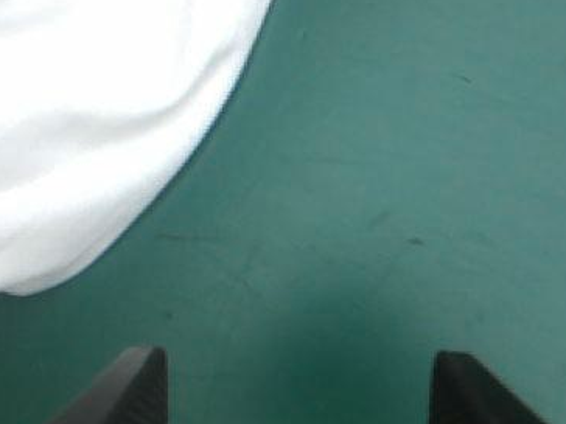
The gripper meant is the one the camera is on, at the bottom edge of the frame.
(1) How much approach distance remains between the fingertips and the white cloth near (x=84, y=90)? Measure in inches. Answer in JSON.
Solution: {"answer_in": 5.6}
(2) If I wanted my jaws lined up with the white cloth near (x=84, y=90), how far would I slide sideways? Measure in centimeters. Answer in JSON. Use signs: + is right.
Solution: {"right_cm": -6.8}
